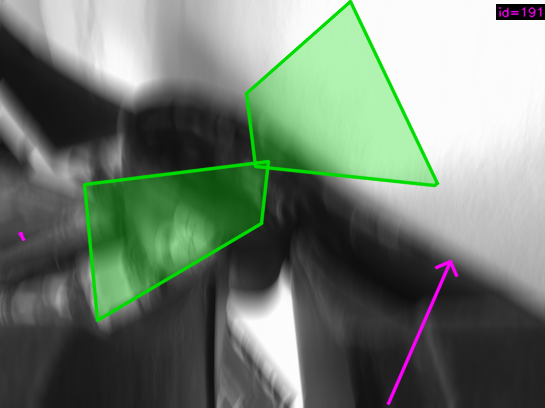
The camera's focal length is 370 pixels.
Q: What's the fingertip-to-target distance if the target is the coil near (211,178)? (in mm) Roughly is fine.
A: 39 mm
